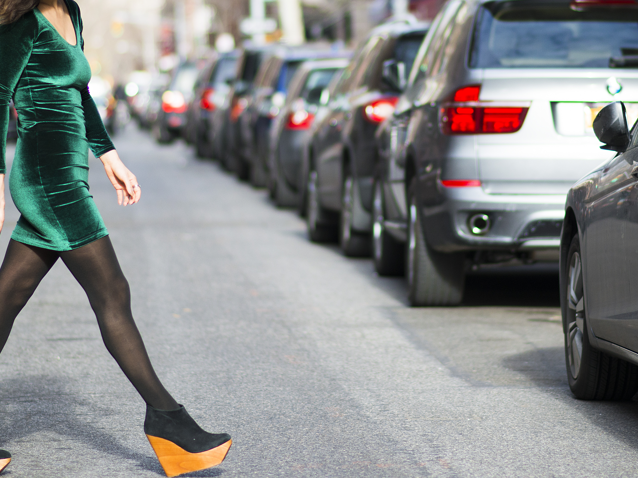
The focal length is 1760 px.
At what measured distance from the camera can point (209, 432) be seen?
20.7 feet

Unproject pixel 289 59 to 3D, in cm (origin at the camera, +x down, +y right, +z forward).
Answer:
(-220, -36, 2149)

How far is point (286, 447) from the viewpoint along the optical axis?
6459 mm

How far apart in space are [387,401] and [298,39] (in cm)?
3224

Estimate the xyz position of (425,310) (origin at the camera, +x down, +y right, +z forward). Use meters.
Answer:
(0.43, 0.64, 10.54)

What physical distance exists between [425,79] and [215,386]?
139 inches

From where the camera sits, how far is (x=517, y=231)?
9.66 m

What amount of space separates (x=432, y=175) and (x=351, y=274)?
115 inches

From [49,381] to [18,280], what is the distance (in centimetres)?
220

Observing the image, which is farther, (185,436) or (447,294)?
(447,294)

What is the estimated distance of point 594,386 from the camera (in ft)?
24.4

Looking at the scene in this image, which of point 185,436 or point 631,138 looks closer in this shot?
point 185,436

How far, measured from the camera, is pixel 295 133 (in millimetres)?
18122

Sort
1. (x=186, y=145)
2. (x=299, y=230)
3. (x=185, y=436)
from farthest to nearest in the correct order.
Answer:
(x=186, y=145)
(x=299, y=230)
(x=185, y=436)

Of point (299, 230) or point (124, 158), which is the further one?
point (124, 158)

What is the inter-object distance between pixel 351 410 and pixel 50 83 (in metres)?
2.14

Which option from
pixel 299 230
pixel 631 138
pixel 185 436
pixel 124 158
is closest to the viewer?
pixel 185 436

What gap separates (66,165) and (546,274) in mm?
7606

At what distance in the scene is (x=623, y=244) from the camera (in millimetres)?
6625

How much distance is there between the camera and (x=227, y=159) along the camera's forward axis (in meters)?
28.0

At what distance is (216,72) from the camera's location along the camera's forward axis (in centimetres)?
3100

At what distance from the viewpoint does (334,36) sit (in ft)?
228

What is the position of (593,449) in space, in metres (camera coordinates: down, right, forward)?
(0.77, 1.00, 6.43)
